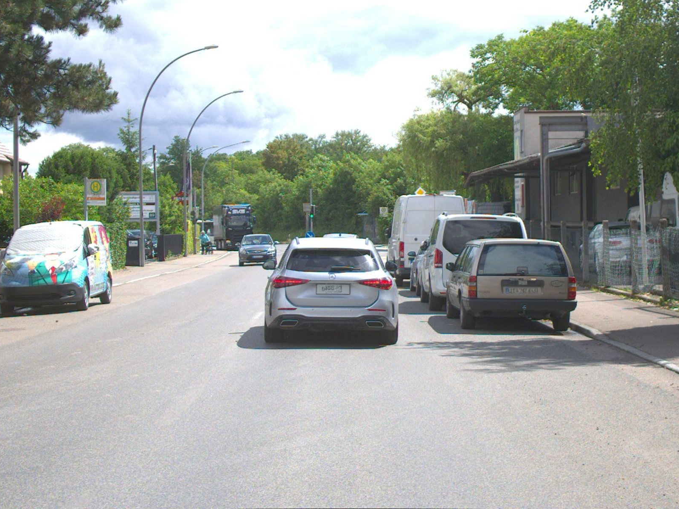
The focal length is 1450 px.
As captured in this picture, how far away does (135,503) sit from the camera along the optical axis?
8210 mm

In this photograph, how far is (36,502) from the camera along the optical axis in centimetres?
818

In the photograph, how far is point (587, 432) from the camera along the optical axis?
11.3 metres

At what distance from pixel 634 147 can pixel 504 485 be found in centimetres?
1303

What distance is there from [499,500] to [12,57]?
19991mm

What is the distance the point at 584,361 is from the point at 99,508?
413 inches

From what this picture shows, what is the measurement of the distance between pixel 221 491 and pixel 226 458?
1213 mm

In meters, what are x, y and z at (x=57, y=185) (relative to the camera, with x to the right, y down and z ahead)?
(-10.89, -2.63, 56.12)

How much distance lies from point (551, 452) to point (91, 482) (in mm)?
3289

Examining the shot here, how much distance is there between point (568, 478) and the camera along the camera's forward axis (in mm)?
9095

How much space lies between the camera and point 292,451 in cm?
1012

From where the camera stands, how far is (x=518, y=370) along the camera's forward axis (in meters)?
16.4

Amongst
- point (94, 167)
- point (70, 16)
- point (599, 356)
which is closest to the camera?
point (599, 356)

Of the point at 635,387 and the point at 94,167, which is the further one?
the point at 94,167

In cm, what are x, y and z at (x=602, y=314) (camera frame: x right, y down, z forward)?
(458, 103, 2532)

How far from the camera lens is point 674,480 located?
907cm

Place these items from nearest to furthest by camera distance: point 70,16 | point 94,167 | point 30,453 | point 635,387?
point 30,453 → point 635,387 → point 70,16 → point 94,167

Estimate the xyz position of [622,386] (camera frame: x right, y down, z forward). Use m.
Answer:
(2.88, 1.33, 14.80)

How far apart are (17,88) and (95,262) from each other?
385 centimetres

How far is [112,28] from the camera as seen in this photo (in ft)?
89.1

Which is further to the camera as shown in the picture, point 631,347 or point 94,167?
point 94,167

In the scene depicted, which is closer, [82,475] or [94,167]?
[82,475]

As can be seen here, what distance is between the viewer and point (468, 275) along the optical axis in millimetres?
24117
